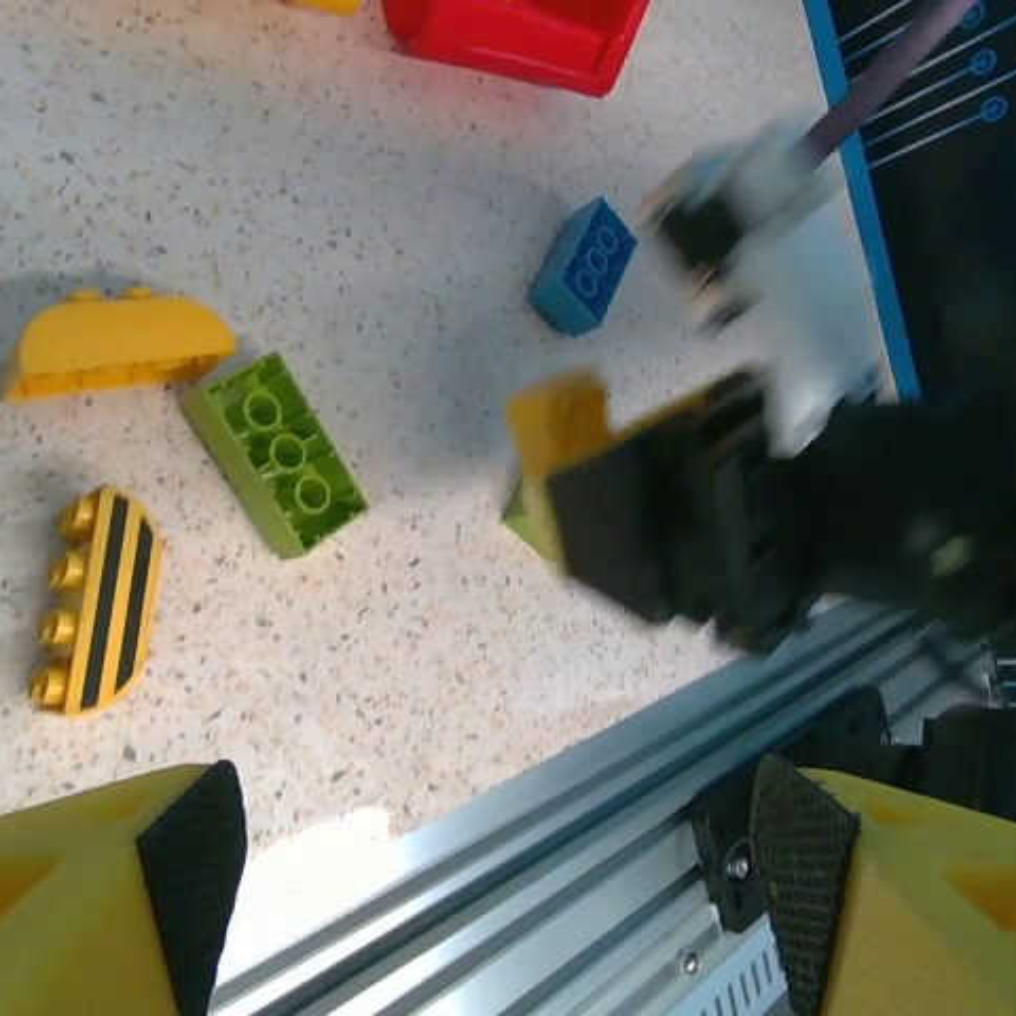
(1) Suppose the frame gets spun around a half turn. Would the blue brick seen at (x=576, y=284) then be to the right or left of the green brick seen at (x=250, y=418)?
Solution: left
(2) If a tool sweeps the blue brick seen at (x=576, y=284) leftward in the camera image, does the blue brick seen at (x=576, y=284) get closer to the green brick seen at (x=250, y=418)?
Solution: yes
